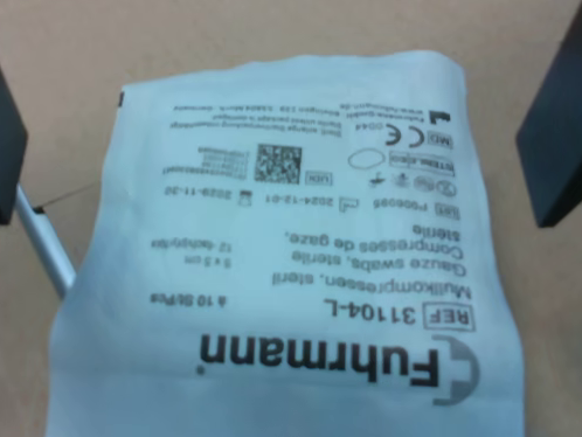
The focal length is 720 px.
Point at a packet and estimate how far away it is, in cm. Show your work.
Pixel: (303, 290)
Opposite edges: (88, 248), (496, 276)
Size in the image = sqrt((496 - 88)**2 + (276 - 248)**2) = 409 px
Real size ~ 6.8 cm
Depth = focal length * real size / size in the image = 720 * 6.8 / 409 = 12.0 cm
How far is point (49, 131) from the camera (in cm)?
18.3
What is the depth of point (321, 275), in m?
0.116
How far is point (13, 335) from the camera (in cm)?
14.2
